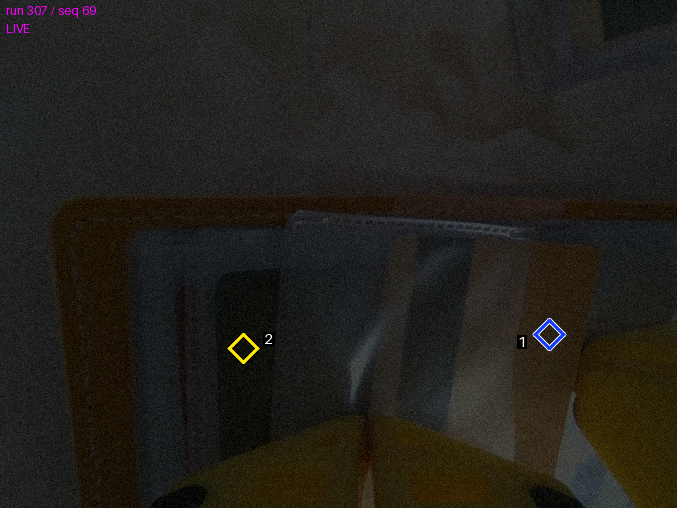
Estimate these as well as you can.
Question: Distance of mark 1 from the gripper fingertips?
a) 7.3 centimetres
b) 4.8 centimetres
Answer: b

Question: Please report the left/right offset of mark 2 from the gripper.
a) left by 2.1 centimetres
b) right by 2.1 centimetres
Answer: a

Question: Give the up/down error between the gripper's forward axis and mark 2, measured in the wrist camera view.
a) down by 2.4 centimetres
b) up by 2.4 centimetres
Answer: b

